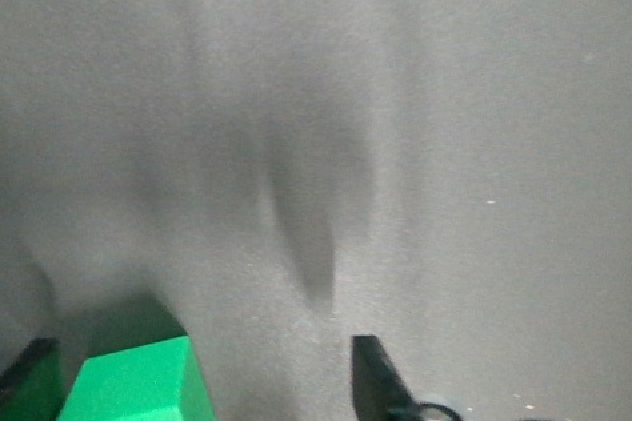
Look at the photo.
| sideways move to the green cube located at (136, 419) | 15 mm left |
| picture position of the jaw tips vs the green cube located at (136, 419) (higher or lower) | higher |
